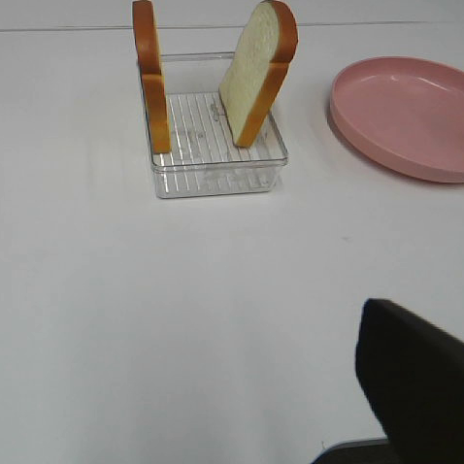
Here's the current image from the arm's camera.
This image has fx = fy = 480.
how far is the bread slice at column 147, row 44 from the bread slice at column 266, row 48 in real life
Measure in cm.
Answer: 11.0
